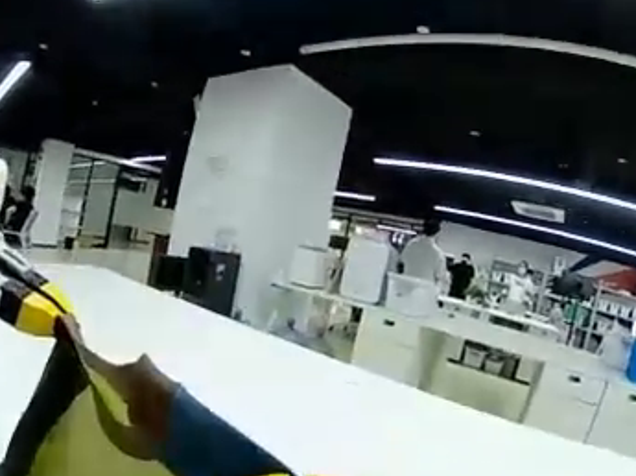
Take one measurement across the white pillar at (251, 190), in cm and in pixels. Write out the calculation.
Real span ≈ 138.3 cm
Opposite edges: (182, 174), (331, 209)
Span in the image = √((331 − 182)² + (209 − 174)²) = 153 px
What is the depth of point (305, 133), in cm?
307.3
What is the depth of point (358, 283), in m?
2.481
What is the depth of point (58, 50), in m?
2.831
